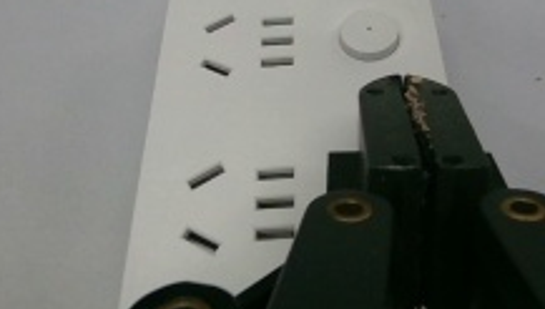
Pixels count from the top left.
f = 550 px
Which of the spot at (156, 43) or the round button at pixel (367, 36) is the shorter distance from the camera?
the round button at pixel (367, 36)
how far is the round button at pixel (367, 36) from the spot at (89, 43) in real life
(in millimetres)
around 99 mm
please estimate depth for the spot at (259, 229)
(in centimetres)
around 10.7 cm
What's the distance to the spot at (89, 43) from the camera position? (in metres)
around 0.182 m
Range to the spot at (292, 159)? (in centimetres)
around 11.3 cm
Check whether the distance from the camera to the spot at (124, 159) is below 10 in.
yes
